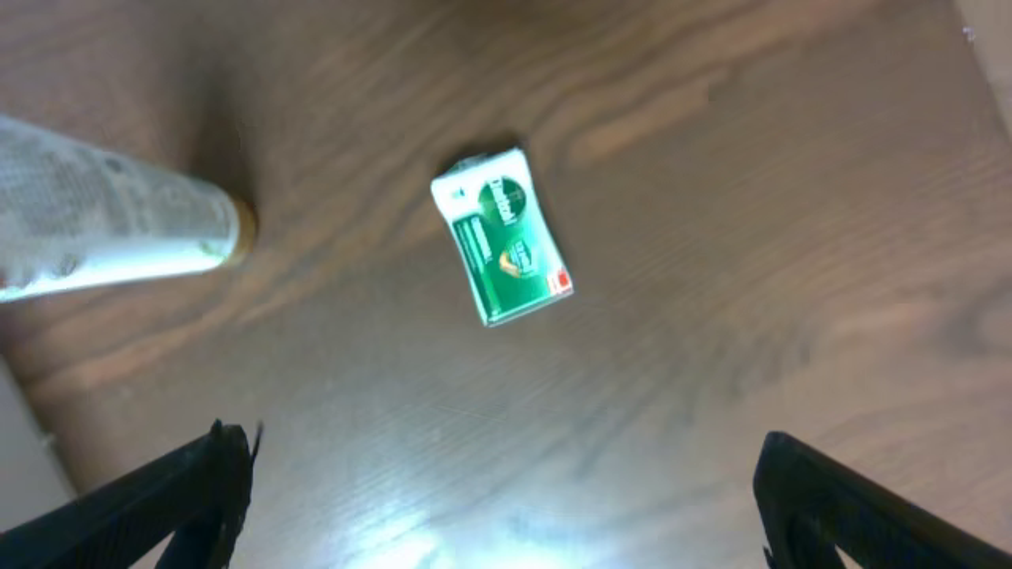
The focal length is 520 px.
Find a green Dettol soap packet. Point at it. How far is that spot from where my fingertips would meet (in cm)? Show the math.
Where the fingertips would meet: pixel (500, 470), depth ≈ 9.5 cm
Green Dettol soap packet: pixel (483, 192), depth ≈ 28.3 cm
Forward = object depth - fingertip depth = 28.3 - 9.5 = 18.8 cm
Right of the fingertips ≈ -1.0 cm
Down from the fingertips ≈ -8.4 cm
Straight-line distance = √(forward² + right² + down²) = √(18.8² + (-1.0)² + (-8.4)²) = 20.6 cm
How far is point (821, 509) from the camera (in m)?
0.08
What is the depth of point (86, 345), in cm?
30.3
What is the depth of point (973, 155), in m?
0.33
